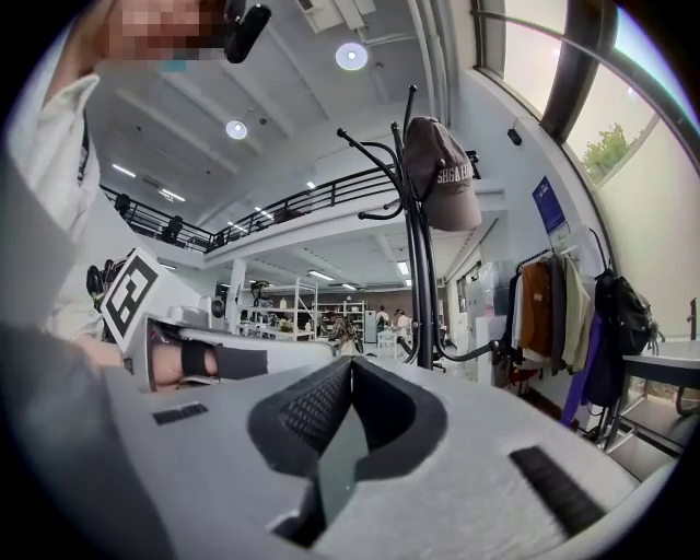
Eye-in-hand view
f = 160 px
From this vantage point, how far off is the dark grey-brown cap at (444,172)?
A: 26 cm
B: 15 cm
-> A
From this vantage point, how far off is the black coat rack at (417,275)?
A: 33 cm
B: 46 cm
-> A
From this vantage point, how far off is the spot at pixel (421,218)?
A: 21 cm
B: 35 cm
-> B
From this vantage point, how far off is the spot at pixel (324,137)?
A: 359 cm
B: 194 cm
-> A
